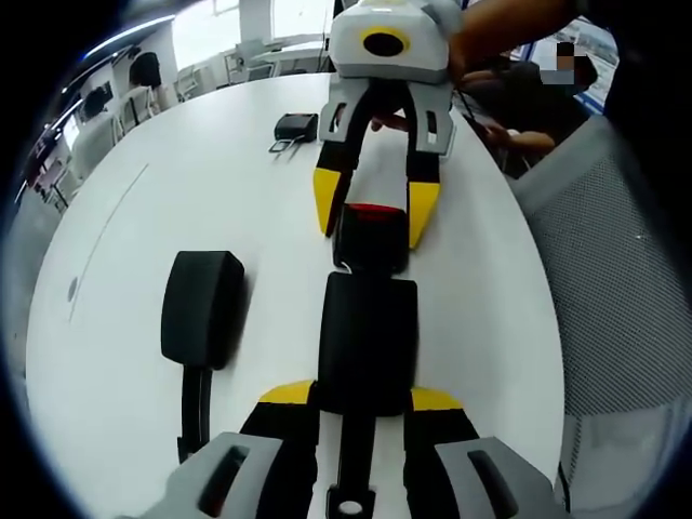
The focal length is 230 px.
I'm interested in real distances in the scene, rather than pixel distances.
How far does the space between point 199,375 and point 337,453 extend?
9.9 cm

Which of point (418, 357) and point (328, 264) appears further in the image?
point (328, 264)

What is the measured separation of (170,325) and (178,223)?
0.125 metres

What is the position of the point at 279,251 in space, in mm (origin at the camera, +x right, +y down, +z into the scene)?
(-57, -19, 161)

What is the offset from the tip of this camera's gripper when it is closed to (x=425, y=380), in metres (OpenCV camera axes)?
(0.038, 0.004, 0.010)

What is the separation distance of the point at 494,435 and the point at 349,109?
0.254m

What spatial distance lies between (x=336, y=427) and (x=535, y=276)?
206 millimetres

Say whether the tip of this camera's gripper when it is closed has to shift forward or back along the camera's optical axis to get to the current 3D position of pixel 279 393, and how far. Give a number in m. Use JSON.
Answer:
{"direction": "back", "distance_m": 0.026}

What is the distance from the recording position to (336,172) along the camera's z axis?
148 mm

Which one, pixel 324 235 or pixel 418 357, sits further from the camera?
pixel 324 235

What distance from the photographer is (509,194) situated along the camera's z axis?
8.56 inches

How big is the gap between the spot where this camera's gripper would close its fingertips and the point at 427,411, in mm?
43

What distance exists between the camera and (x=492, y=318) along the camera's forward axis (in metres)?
0.146

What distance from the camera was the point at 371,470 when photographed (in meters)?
0.098

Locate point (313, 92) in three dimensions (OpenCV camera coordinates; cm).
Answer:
(-8.7, -36.4, 33.5)

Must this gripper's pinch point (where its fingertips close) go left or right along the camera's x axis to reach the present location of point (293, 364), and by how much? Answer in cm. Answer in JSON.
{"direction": "left", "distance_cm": 4.2}

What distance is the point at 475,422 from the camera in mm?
113

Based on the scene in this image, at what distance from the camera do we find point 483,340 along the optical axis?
0.139 meters

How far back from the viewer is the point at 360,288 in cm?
11.9

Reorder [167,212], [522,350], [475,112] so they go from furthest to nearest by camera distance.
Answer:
[475,112]
[167,212]
[522,350]

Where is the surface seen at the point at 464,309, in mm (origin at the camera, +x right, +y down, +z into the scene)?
(76, 23, 148)

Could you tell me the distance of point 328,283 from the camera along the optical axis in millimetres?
124

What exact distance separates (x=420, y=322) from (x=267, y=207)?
15.5 cm

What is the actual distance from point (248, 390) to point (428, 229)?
0.177 metres

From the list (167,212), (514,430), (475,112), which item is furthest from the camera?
(475,112)

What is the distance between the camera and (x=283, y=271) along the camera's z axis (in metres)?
0.154

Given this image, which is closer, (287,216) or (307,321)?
(307,321)
